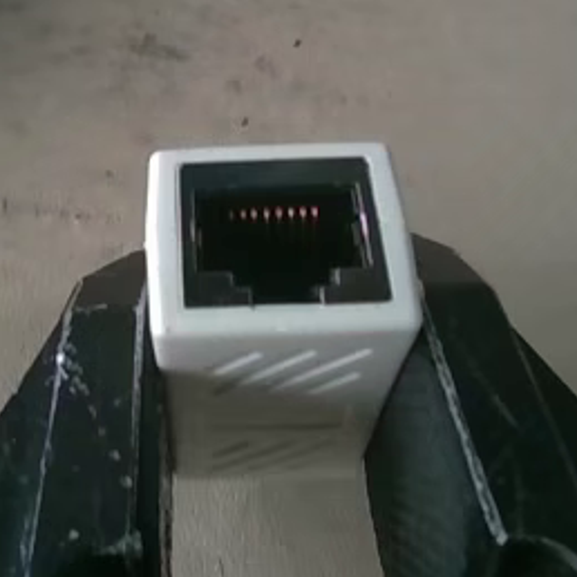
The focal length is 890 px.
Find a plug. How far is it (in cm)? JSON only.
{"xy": [289, 392], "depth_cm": 7.6}
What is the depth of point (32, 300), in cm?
11.8
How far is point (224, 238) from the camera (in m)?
0.08
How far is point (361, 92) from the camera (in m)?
0.14
